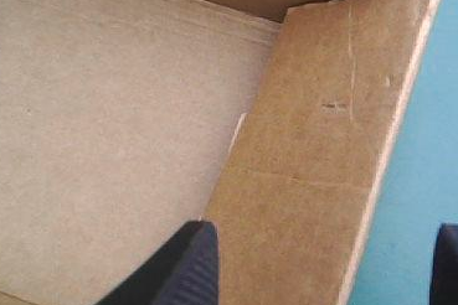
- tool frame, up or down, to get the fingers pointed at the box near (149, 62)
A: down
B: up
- A
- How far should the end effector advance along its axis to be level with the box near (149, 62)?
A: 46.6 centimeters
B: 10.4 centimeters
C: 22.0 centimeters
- C
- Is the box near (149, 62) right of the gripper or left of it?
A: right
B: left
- B
